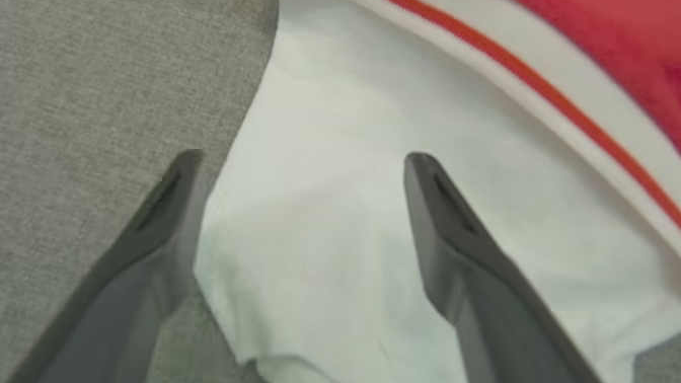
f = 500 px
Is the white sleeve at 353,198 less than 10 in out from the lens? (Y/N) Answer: Y
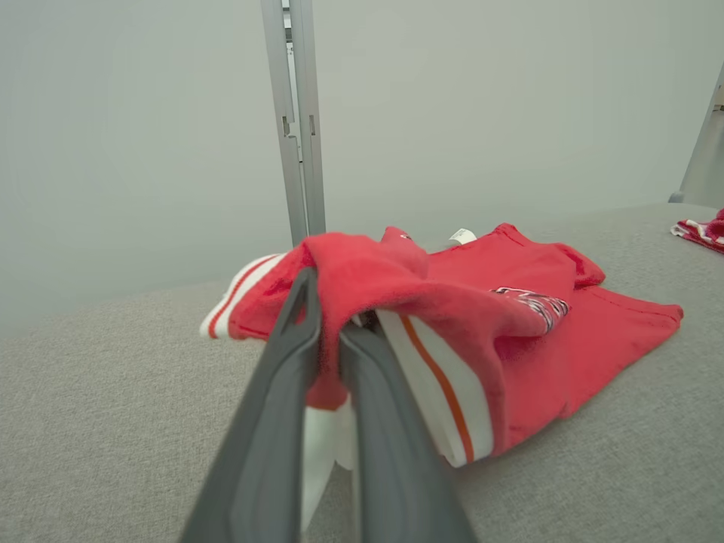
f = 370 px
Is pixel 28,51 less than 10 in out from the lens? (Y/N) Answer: N
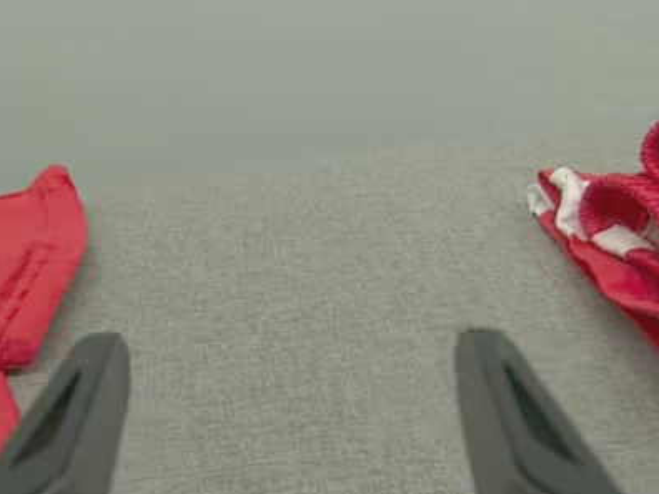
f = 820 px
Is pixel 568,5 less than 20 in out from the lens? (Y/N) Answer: N
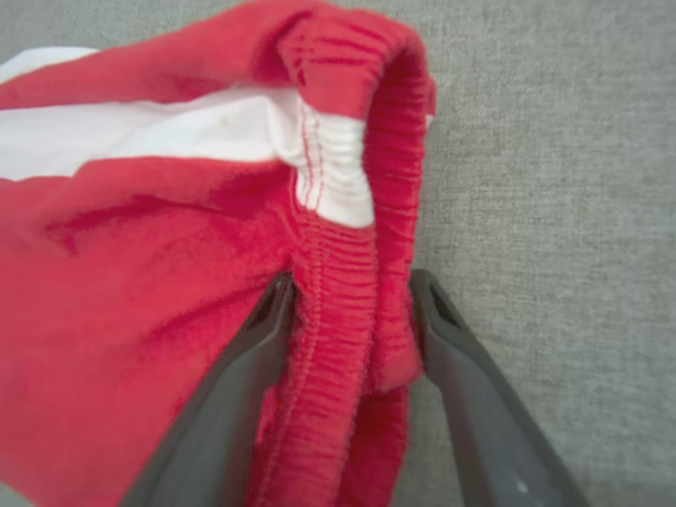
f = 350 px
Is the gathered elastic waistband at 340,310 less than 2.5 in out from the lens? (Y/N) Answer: N
